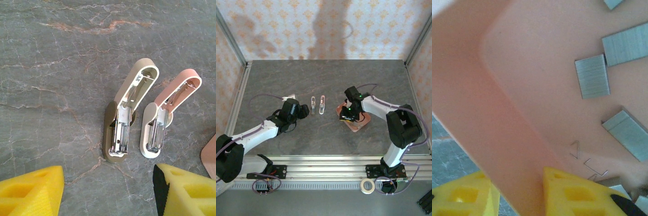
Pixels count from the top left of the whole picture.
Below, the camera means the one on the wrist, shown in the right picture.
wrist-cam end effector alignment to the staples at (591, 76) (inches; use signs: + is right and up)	(1, 2)
